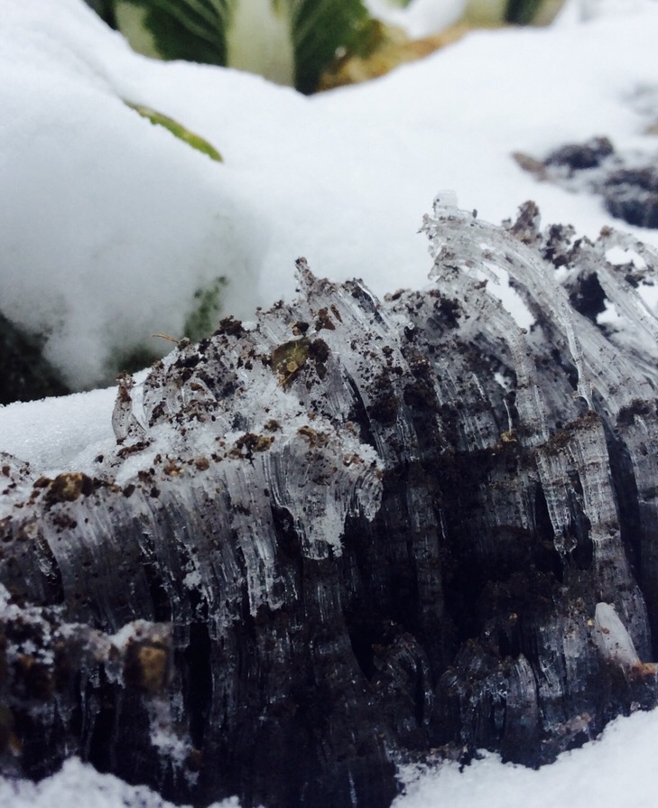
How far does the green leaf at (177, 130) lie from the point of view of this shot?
The depth is 332mm.
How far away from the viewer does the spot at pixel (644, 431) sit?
That's 216mm.
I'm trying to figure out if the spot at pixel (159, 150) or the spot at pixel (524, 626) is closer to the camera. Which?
The nearer one is the spot at pixel (524, 626).
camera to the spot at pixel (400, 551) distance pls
Roughly 199mm from the viewpoint.
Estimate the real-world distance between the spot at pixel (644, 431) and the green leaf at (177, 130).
I get 201mm.
